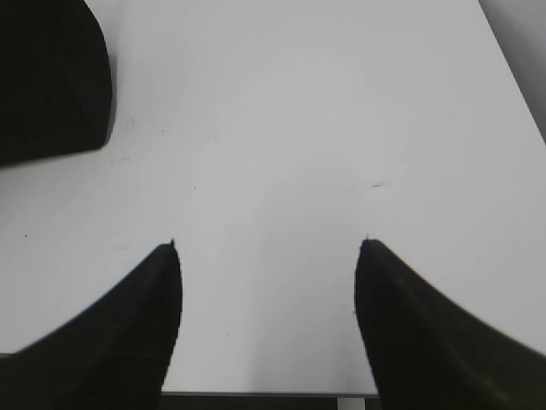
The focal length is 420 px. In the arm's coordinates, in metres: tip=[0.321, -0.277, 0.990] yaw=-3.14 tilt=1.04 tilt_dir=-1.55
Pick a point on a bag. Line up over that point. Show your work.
Bag: pixel (51, 76)
Where the gripper would land: (274, 404)
Error right in the image: about -0.191 m
Error up in the image: about 0.246 m
Image right, in the arm's axes = (cos(yaw), sin(yaw)) = (cos(-3.14), sin(-3.14)) = (-1.000, -0.002)
Image up, in the arm's axes = (-sin(yaw), cos(yaw)) = (0.002, -1.000)
Move = error right * image right + error up * image up = -0.191 * (-1.000, -0.002) + 0.246 * (0.002, -1.000) = (0.191, -0.246) m
Target = tip + move = (0.321, -0.277) + (0.191, -0.246) = (0.512, -0.523) m
Length of the move = sqrt(0.191^2 + (-0.246)^2) = 0.311 m
Lined up to begin with (within 0.02 m)? 0.311 >= 0.02, so no
